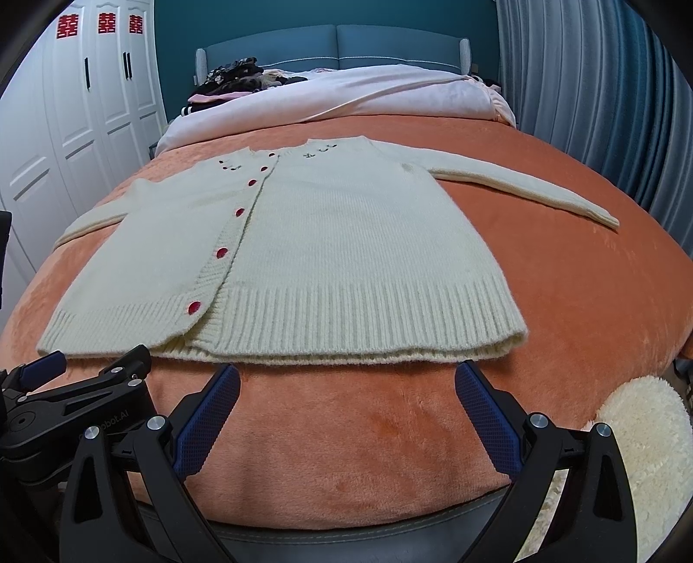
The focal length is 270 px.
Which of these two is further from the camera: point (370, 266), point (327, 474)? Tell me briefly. It's point (370, 266).
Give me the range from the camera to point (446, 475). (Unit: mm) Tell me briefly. 108 millimetres, roughly.
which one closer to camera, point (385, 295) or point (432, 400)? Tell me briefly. The nearer one is point (432, 400).
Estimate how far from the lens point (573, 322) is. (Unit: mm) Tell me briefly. 172 millimetres or so.
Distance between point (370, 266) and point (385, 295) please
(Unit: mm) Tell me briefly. 32 millimetres
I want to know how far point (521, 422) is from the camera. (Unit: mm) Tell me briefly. It's 65 millimetres away.
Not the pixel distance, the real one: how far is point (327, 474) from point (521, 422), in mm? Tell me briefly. Looks like 95 millimetres.
